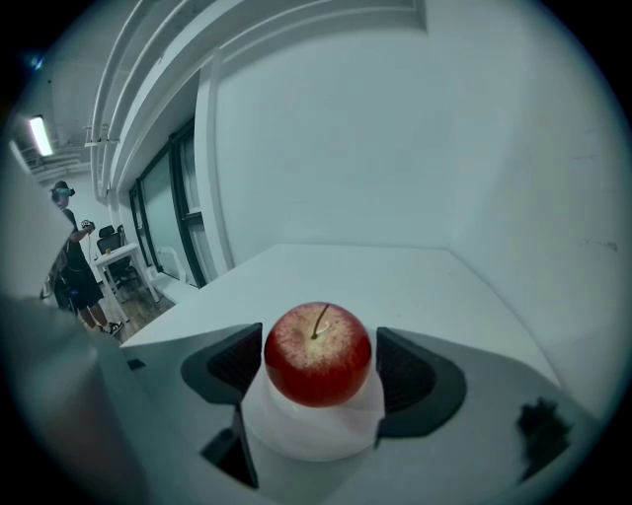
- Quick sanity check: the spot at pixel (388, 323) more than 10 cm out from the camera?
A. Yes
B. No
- A. Yes
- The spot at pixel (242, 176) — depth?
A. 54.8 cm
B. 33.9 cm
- A. 54.8 cm
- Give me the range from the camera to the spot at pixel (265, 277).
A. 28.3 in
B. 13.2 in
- B. 13.2 in
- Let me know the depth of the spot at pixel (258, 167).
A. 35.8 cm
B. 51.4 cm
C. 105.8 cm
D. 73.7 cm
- B. 51.4 cm
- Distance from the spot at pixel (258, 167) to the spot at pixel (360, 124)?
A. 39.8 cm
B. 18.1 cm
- A. 39.8 cm
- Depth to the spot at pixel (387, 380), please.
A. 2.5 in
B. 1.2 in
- A. 2.5 in
